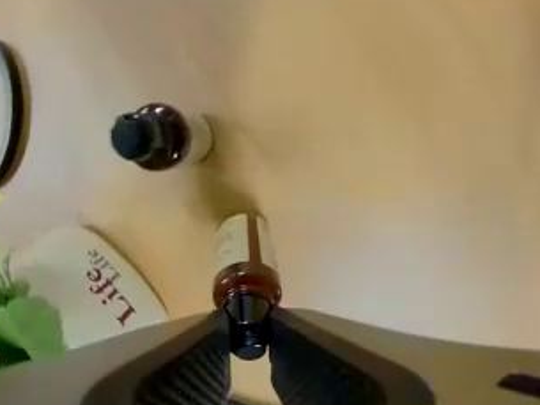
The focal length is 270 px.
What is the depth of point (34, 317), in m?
0.087
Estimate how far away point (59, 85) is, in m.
0.182
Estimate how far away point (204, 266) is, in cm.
18.2
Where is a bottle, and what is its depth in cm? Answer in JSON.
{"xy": [154, 137], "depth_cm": 10.2}
